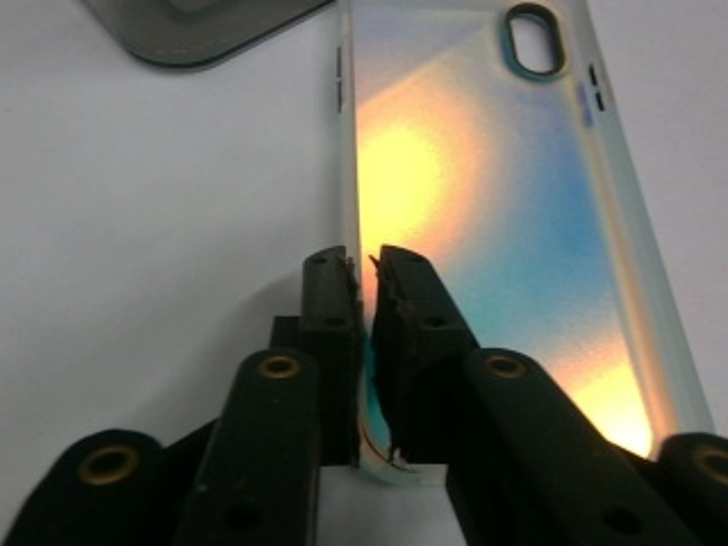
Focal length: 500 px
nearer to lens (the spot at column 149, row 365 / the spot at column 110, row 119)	The spot at column 149, row 365.
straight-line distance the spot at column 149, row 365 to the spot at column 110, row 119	72 mm.
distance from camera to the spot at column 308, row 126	139 mm.
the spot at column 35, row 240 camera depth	113 mm.
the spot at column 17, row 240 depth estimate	113 mm.
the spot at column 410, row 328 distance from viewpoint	76 mm.
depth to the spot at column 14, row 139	124 mm.
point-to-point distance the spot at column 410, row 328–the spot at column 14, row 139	121 mm.
